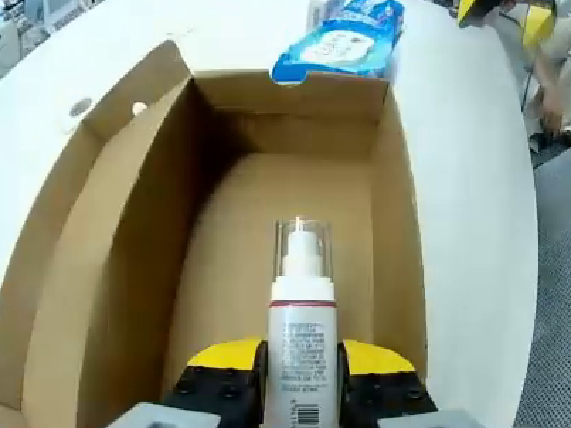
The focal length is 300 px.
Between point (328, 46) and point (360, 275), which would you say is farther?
point (328, 46)

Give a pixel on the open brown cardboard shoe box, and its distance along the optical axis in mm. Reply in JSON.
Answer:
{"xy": [105, 260], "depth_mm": 134}

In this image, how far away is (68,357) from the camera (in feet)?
0.369

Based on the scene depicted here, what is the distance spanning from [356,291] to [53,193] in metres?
0.282

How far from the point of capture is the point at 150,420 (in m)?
0.052

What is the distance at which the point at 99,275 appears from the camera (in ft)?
0.424

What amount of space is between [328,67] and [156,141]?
0.193m

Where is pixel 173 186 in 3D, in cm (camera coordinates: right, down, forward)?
(-8.0, -1.9, 20.2)

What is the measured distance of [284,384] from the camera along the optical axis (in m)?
0.095

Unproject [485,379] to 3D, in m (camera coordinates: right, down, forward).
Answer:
(0.150, 0.130, 0.165)

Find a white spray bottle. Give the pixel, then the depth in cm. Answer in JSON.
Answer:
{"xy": [301, 380], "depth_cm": 9.5}

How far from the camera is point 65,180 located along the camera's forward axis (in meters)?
0.234

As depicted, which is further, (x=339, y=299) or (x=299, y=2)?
(x=299, y=2)

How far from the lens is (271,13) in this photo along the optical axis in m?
0.464

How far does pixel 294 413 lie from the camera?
0.087 m

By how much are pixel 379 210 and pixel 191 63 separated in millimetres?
338

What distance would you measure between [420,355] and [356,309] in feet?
0.305

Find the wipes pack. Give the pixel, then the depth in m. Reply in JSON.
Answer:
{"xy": [339, 47], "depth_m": 0.309}

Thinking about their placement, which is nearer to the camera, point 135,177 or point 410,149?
point 135,177

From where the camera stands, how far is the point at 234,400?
6.9 cm
